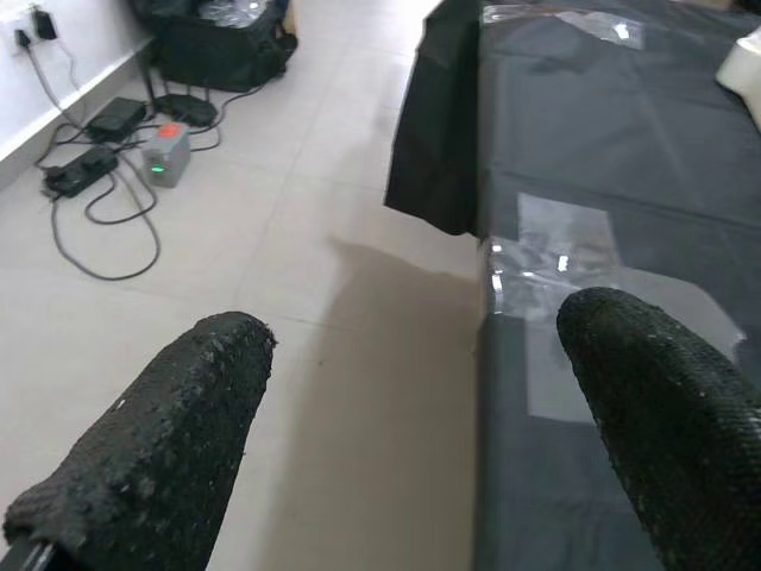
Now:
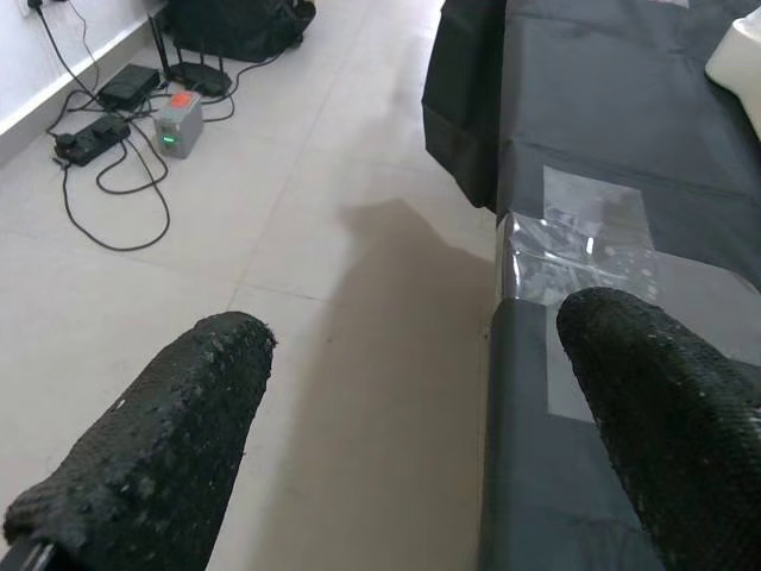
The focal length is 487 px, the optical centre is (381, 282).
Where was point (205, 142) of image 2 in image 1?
[193, 171]
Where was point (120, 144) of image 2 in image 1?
[108, 175]
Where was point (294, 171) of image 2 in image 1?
[281, 198]
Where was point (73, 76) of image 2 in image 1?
[60, 111]
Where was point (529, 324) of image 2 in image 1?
[511, 336]
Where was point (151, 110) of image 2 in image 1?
[139, 141]
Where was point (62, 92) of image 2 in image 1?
[50, 126]
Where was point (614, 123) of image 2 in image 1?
[582, 151]
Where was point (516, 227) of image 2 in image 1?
[495, 249]
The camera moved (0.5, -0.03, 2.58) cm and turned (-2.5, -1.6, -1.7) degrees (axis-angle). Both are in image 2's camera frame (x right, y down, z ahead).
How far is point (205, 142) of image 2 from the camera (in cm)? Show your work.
Match in image 1: (193, 171)
Lens distortion: small
Without the rotation = (193, 171) rotated by (2.5, 1.6, 1.7) degrees = (210, 144)
Parallax in x = 210 - 205 = 5 px, too small to triangulate
Estimated depth ≈ 130.2 cm
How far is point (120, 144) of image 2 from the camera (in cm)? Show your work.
Match in image 1: (108, 175)
Lens distortion: small
Without the rotation = (108, 175) rotated by (2.5, 1.6, 1.7) degrees = (126, 146)
Parallax in x = 126 - 120 = 6 px, too small to triangulate
Estimated depth ≈ 124.6 cm
